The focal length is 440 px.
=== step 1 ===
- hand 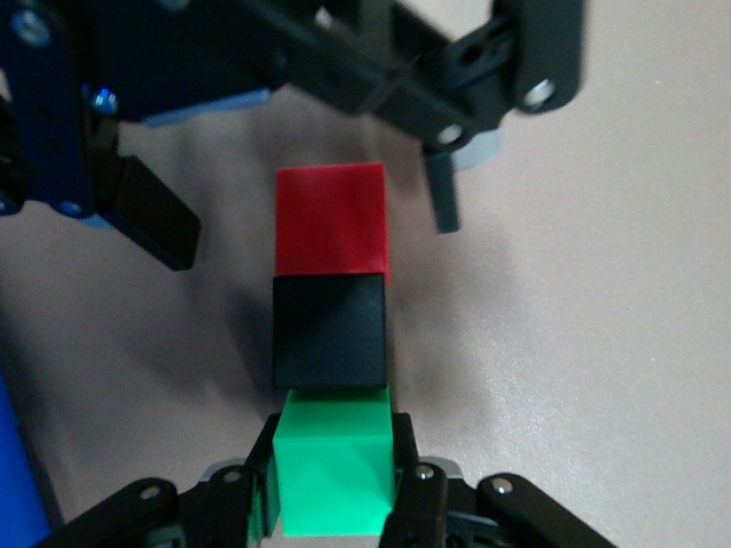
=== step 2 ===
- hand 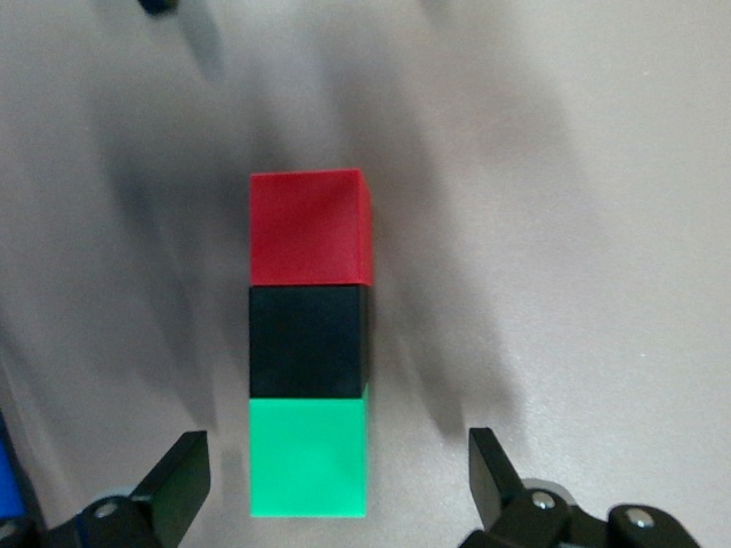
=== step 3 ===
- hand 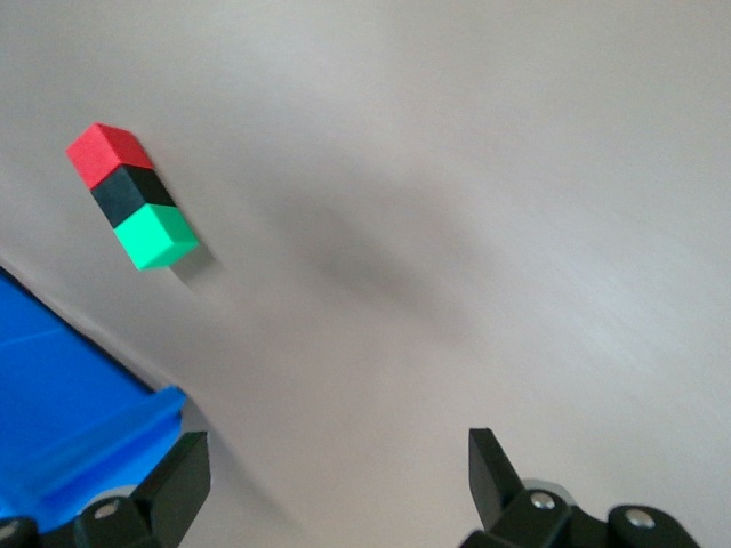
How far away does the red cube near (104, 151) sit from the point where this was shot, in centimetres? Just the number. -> 31
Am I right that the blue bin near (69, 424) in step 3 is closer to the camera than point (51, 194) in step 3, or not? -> Yep.
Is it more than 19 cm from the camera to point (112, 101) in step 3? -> Yep.
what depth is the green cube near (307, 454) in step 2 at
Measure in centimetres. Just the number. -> 13
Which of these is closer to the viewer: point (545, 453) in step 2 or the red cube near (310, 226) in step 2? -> red cube near (310, 226) in step 2
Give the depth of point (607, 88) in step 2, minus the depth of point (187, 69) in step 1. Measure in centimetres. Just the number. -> 8
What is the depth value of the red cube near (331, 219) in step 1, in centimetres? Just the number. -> 14
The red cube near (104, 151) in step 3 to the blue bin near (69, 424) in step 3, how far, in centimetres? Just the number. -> 19
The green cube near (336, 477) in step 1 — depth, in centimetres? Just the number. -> 12
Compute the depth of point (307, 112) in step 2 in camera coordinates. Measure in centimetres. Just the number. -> 17
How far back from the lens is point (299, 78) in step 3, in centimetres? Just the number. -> 31
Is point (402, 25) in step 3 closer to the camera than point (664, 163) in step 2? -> Nope.
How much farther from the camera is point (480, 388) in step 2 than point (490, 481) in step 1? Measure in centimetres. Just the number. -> 5
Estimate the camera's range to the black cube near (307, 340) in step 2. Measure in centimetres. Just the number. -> 13
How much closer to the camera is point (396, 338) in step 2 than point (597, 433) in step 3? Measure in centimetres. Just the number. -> 13
